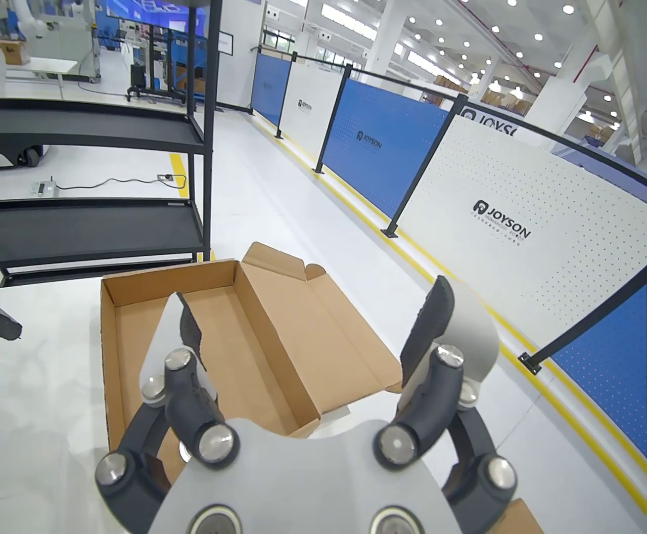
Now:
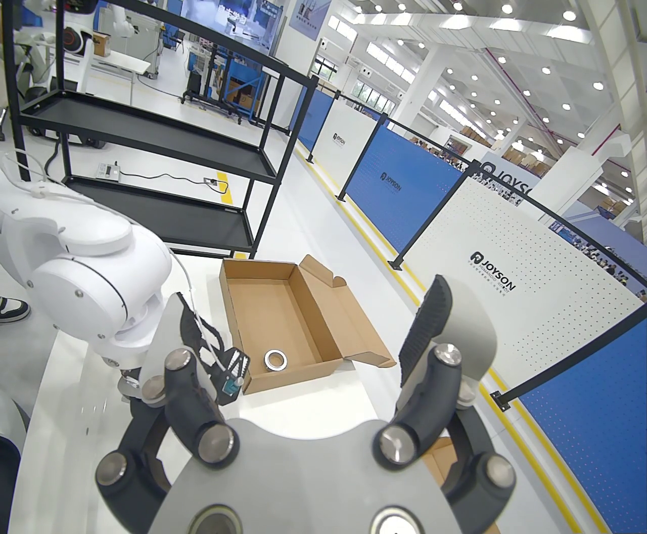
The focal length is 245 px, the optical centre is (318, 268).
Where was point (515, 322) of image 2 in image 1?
[536, 274]
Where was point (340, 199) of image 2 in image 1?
[318, 172]
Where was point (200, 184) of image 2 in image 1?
[153, 183]
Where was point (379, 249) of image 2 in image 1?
[369, 218]
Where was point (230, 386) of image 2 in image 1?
out of view
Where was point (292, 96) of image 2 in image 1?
[247, 70]
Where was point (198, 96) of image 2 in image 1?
[145, 90]
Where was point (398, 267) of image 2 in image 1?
[393, 234]
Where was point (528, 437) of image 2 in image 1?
[567, 398]
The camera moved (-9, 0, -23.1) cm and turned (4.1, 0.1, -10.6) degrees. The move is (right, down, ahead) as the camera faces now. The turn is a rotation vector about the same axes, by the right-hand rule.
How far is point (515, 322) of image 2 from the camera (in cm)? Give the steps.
Same point in image 1: (536, 274)
Lens distortion: too large to triangulate
Estimated depth ≈ 153.9 cm
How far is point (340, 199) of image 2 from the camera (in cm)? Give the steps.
Same point in image 1: (318, 172)
Lens distortion: small
With the camera's turn undone = (318, 172) rotated by (-4.1, -0.1, 10.6) degrees = (333, 193)
Parallax in x = 333 − 340 = -7 px, too small to triangulate
Estimated depth ≈ 273.0 cm
